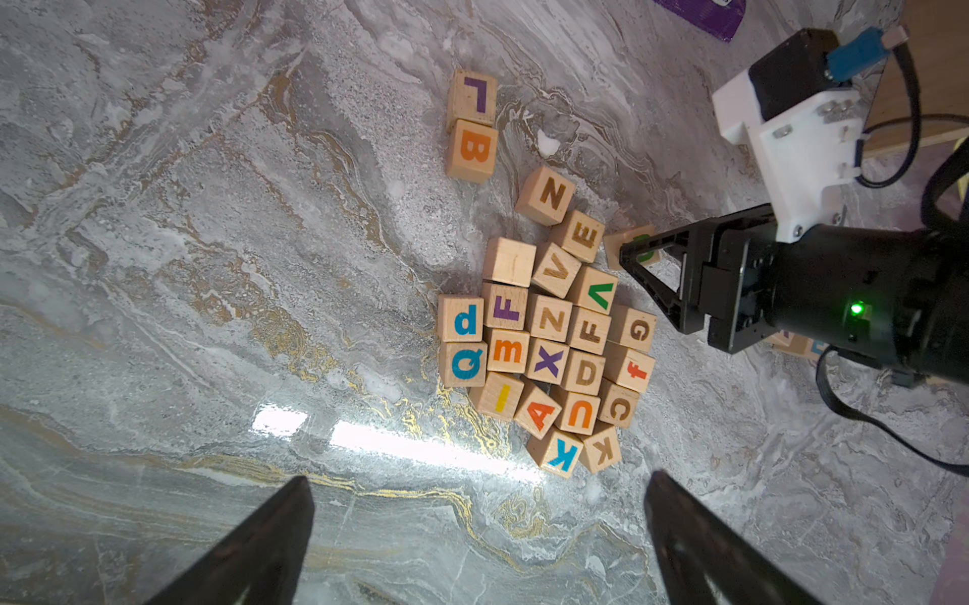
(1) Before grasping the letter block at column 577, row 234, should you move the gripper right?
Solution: Yes
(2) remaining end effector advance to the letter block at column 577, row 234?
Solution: About 0.186 metres along the axis.
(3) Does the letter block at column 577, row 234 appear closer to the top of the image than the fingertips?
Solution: Yes.
